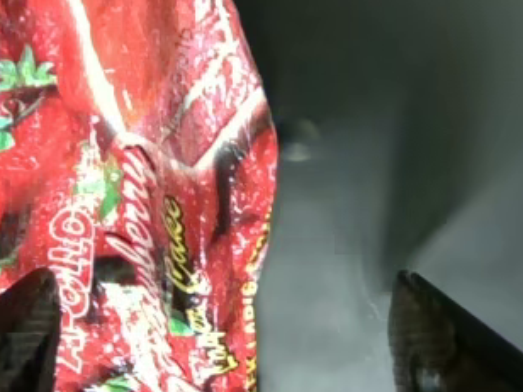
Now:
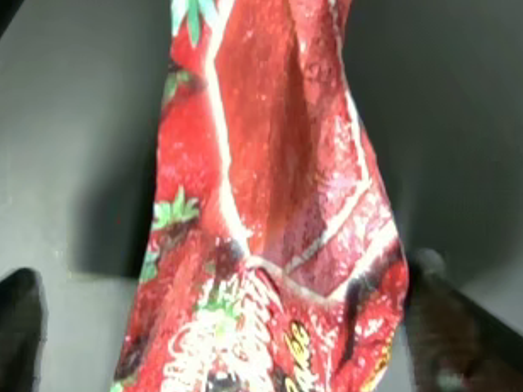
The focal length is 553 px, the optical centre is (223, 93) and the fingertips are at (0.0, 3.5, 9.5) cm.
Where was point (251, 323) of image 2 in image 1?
[133, 204]
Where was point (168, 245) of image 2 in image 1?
[22, 111]
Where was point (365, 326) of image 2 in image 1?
[240, 200]
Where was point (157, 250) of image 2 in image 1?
[8, 115]
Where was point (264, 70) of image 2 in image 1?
out of view
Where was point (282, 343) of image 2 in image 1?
[159, 221]
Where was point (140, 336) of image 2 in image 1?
[8, 214]
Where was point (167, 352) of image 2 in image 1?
[49, 235]
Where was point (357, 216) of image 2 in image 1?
[221, 81]
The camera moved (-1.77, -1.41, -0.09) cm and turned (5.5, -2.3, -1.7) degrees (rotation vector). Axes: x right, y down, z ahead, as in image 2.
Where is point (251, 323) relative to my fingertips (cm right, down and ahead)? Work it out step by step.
Same point in image 1: (133, 204)
Lens distortion: small
Corrected for the turn = (133, 204) rotated by (-5.5, 2.3, 1.7) degrees = (150, 257)
Parallax in x = 150 − 251 = -101 px
Pixels from centre = 150 − 223 = -73 px
Depth = (focal length × move right − pixels from centre × move ahead) ÷ parallax = (553 × (-1.77) − (-73) × (-0.09)) ÷ (-101) = (-978.81 − 6.57) ÷ (-101) = -985.38 ÷ (-101) = 9.8 cm
Right of the camera = (x − centre x) × depth ÷ focal length = (251 − 223) × 9.8 ÷ 553 = 0.5 cm
Down from the camera = (y − centre y) × depth ÷ focal length = (323 − 93) × 9.8 ÷ 553 = 4.1 cm
From the fingertips = (right, down, depth) − fingertips = (0.5, 4.1, 9.8) − (0.0, 3.5, 9.5) = (0.5, 0.6, 0.3) cm
Between the fingers? yes
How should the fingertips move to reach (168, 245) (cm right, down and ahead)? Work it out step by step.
Same point in image 1: (22, 111)
Lens distortion: small
Corrected for the turn = (22, 111) rotated by (-5.5, 2.3, 1.7) degrees = (44, 158)
Parallax in x = 44 − 168 = -124 px
Pixels from centre = 44 − 223 = -179 px
Depth = (focal length × move right − pixels from centre × move ahead) ÷ parallax = (553 × (-1.77) − (-179) × (-0.09)) ÷ (-124) = (-978.81 − 16.11) ÷ (-124) = -994.92 ÷ (-124) = 8.0 cm
Right of the camera = (x − centre x) × depth ÷ focal length = (168 − 223) × 8.0 ÷ 553 = -0.8 cm
Down from the camera = (y − centre y) × depth ÷ focal length = (245 − 93) × 8.0 ÷ 553 = 2.2 cm
From the fingertips = (right, down, depth) − fingertips = (-0.8, 2.2, 8.0) − (0.0, 3.5, 9.5) = (-0.8, -1.3, -1.5) cm
Between the fingers? maybe
